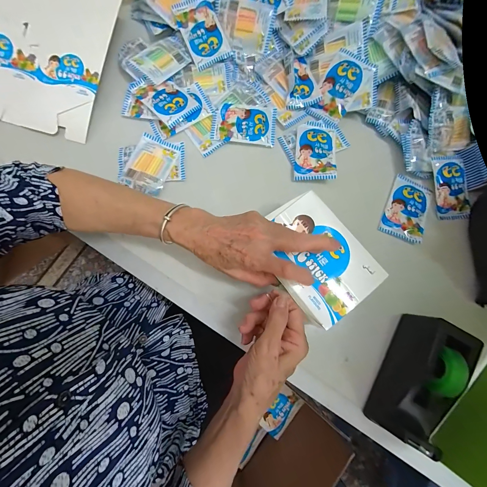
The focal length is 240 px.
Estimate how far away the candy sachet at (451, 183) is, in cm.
39.1
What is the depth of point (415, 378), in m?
0.27
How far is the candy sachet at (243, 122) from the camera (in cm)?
39.8
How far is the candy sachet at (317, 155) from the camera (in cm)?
39.5
